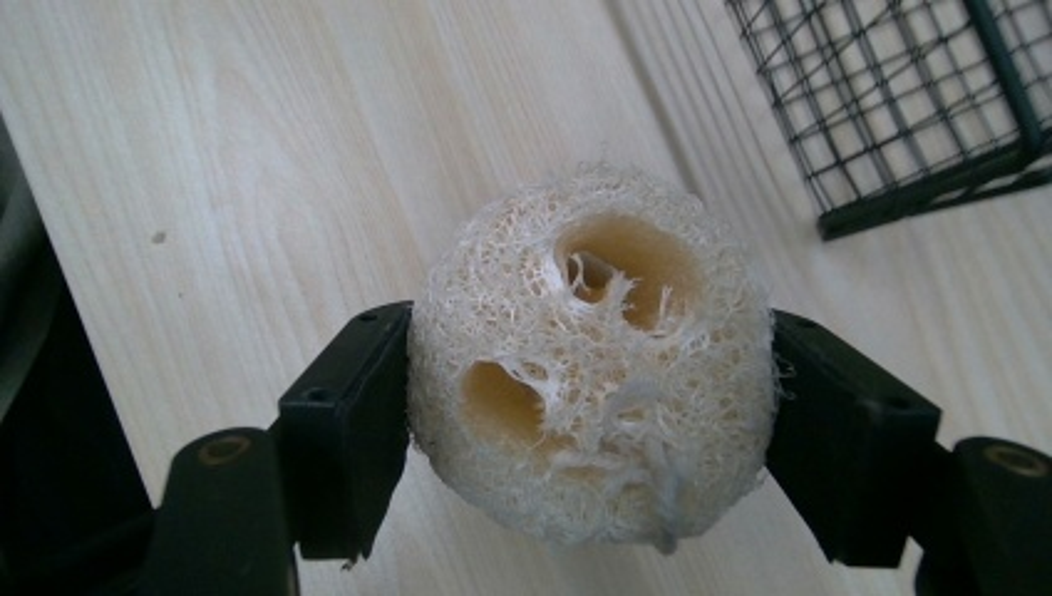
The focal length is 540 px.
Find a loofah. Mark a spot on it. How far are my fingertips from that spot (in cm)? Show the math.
Where the fingertips would meet: pixel (567, 329), depth ≈ 11.2 cm
Loofah: pixel (594, 378), depth ≈ 6.8 cm
Forward = object depth − fingertip depth = 6.8 − 11.2 = -4.4 cm
Right of the fingertips ≈ 0.0 cm
Down from the fingertips ≈ 0.4 cm
Straight-line distance = √(forward² + right² + down²) = √((-4.4)² + 0.0² + 0.4²) = 4.4 cm
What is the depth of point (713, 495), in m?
0.071
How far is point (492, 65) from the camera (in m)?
0.178
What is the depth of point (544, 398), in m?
0.069
